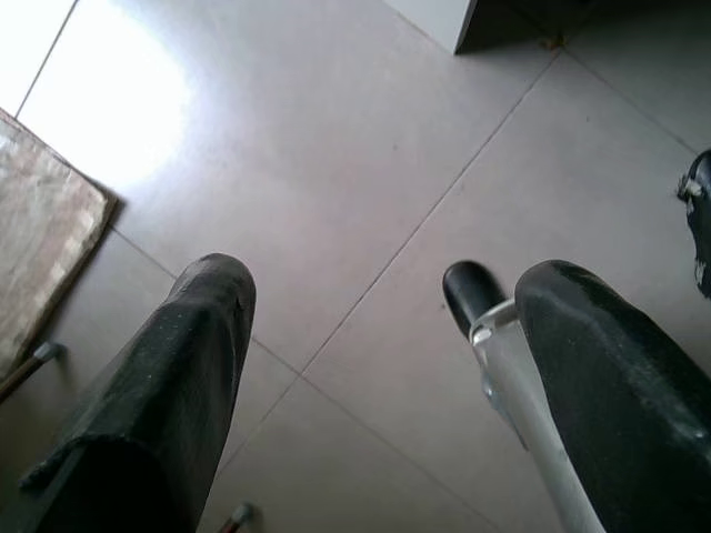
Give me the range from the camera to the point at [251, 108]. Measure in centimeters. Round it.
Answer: 63
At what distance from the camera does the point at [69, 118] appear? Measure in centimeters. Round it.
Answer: 66
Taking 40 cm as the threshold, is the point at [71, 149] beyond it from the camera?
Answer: yes
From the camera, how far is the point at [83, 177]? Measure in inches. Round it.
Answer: 26
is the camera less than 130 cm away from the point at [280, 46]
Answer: yes
